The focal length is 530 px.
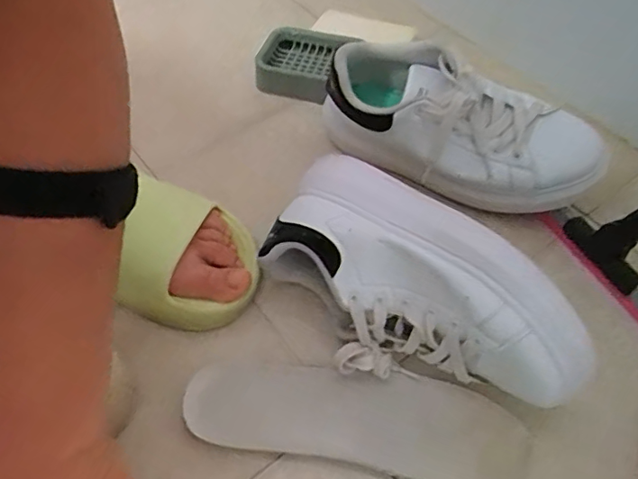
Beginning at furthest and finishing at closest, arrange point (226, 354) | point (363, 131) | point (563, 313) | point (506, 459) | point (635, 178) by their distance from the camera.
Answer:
point (635, 178) > point (363, 131) > point (226, 354) > point (506, 459) > point (563, 313)

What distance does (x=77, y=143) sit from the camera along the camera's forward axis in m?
0.270

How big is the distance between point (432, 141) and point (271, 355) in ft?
0.750

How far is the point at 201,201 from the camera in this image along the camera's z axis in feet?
1.540

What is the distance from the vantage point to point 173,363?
0.419m

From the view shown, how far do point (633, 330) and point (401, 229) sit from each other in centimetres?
22.1

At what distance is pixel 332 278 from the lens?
396 millimetres

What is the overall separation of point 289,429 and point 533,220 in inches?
11.56

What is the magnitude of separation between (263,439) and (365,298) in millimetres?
124

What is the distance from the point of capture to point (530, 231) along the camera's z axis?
19.62 inches

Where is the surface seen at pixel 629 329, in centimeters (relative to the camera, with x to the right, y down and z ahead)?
(25.6, 7.4, 43.9)

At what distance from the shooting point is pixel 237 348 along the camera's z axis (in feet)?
1.401

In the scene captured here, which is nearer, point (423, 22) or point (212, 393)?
point (212, 393)

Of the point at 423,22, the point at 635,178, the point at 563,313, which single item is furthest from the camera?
the point at 423,22

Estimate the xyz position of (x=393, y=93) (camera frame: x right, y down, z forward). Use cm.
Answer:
(7.5, -14.7, 53.5)

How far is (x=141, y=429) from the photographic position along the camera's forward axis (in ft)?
1.280

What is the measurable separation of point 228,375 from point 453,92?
0.305m

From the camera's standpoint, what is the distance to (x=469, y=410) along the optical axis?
1.304ft

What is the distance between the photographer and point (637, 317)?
1.453 feet

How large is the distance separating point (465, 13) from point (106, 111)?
41.0 centimetres

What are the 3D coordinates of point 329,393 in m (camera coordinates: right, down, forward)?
(0.008, 0.116, 0.402)

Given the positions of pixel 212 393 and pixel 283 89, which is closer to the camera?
pixel 212 393

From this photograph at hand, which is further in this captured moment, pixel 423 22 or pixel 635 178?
pixel 423 22
